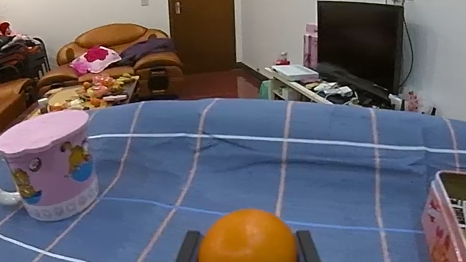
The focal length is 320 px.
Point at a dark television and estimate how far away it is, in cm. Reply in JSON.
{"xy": [360, 36], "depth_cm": 158.8}
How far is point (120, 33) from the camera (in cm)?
336.7
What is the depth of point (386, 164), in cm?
28.5
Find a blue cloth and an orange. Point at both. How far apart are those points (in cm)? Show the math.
Blue cloth: at (261, 150), depth ≈ 31.5 cm
Orange: at (249, 251), depth ≈ 9.5 cm
Offset across the image ≈ 4.0 cm
Depth offset = 31.5 - 9.5 = 22.0 cm
Total distance = √(offset across the image² + depth offset²) = √(4.0² + 22.0²) = 22.4 cm
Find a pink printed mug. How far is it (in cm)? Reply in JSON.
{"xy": [45, 152], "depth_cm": 23.6}
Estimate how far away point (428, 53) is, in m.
1.31
